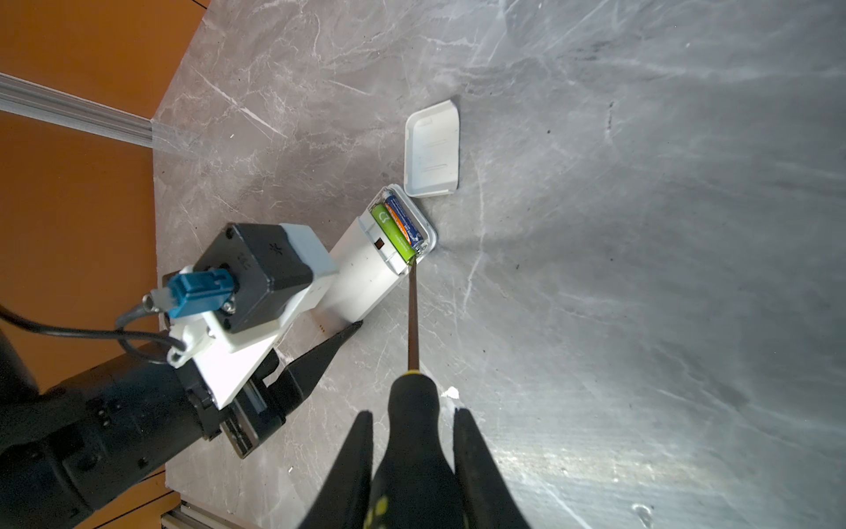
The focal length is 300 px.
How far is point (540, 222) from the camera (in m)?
0.17
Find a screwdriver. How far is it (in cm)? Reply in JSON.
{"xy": [415, 491], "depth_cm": 6.5}
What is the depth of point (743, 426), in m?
0.12
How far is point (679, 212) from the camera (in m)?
0.13
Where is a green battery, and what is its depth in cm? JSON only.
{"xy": [380, 214], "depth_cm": 21.0}
